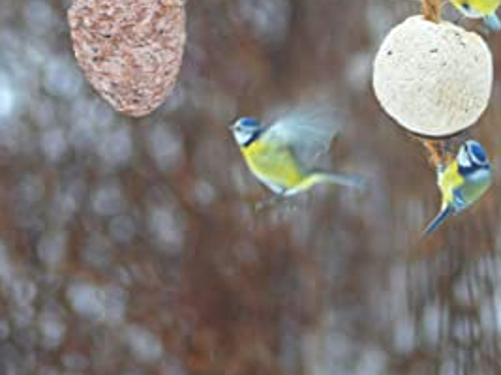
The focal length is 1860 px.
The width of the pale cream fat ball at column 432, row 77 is 0.1 meters.
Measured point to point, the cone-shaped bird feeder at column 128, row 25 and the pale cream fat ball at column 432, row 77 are 0.3 meters apart.
